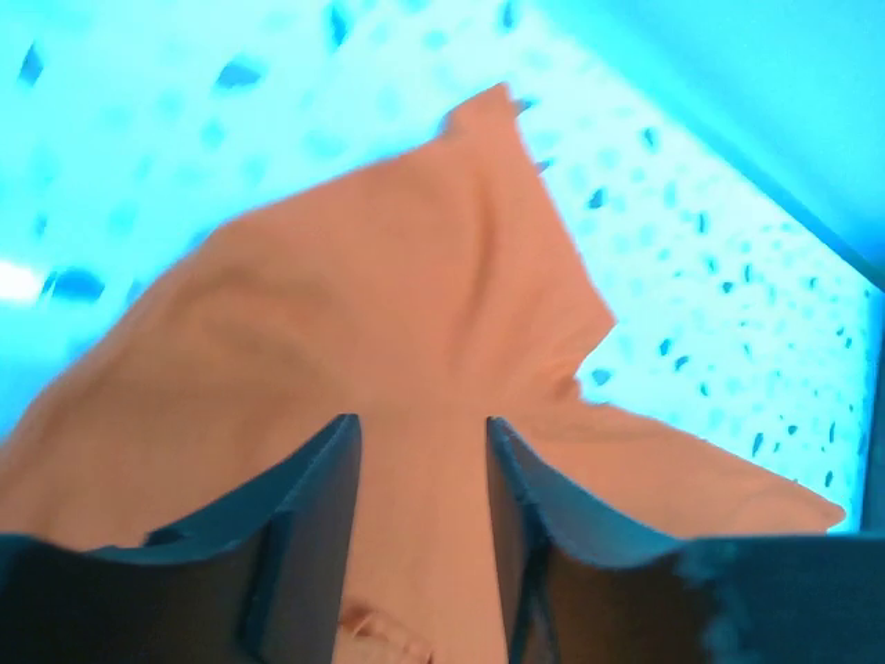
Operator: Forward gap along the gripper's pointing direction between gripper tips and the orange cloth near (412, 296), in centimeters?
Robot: ~10.6 centimeters
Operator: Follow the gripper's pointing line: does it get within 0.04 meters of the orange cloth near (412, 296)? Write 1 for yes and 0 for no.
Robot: 0
